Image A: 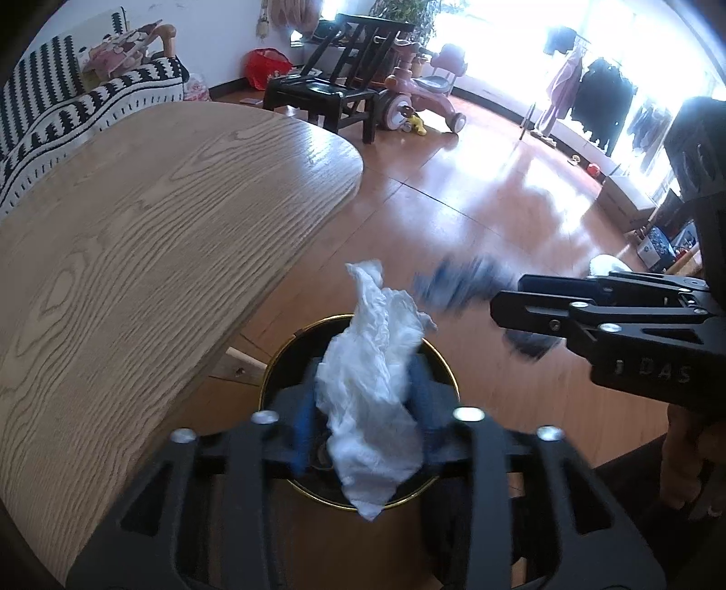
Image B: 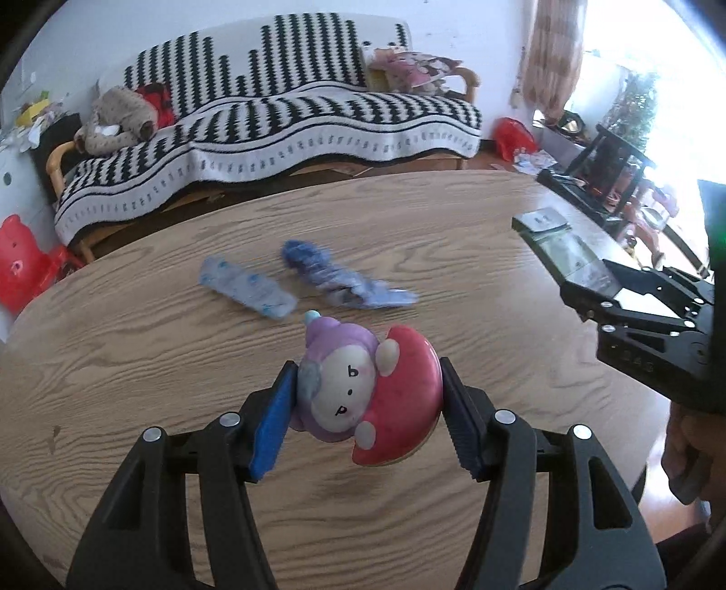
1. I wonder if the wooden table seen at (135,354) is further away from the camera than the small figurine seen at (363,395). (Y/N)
Y
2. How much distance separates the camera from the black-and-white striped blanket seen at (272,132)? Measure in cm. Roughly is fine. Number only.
69
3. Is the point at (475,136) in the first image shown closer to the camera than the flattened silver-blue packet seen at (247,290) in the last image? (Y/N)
N
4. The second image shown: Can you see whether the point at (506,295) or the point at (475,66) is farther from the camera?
point at (475,66)
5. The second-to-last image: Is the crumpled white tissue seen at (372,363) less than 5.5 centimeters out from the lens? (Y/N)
N
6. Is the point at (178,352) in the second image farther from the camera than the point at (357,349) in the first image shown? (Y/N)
Y
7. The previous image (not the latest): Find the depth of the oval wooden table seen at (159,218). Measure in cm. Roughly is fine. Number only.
17
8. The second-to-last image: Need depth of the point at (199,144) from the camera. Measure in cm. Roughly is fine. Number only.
23
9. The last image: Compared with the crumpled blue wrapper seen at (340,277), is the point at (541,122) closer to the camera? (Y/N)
N
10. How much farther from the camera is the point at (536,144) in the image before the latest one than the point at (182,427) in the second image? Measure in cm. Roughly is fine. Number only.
188
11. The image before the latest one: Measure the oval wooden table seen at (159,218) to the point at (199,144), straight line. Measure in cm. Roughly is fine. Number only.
13
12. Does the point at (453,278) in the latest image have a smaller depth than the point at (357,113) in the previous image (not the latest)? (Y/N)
Y
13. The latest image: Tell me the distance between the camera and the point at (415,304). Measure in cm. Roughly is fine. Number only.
26
